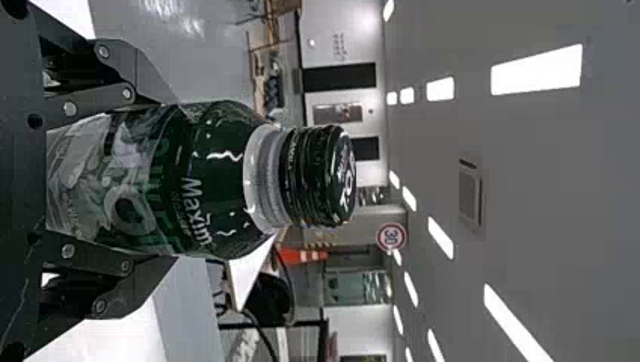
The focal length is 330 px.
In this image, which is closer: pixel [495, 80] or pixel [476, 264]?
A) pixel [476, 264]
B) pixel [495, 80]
B
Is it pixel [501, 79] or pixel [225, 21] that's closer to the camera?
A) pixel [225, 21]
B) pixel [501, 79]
B
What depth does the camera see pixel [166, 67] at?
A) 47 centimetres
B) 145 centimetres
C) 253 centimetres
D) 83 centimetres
C
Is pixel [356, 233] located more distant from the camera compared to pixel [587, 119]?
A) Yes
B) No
A
